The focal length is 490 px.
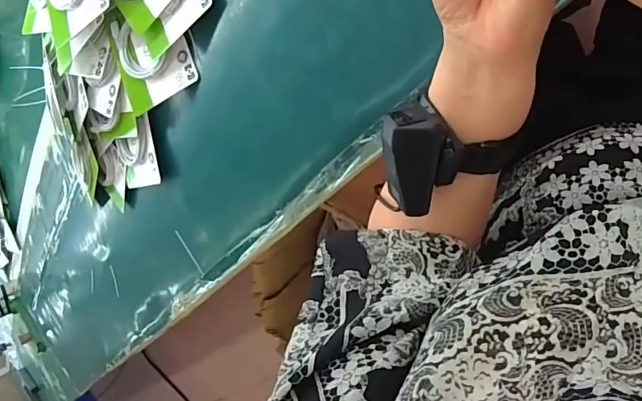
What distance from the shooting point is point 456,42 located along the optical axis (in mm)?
268

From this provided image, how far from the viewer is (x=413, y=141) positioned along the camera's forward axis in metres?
0.28

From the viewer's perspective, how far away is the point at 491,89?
0.27 meters

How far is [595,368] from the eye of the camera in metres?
0.20

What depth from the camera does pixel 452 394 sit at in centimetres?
22.3

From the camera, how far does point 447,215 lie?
0.36 meters

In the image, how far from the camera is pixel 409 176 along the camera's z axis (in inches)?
11.57

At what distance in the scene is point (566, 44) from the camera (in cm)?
58.8

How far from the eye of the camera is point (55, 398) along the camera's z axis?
5.839ft
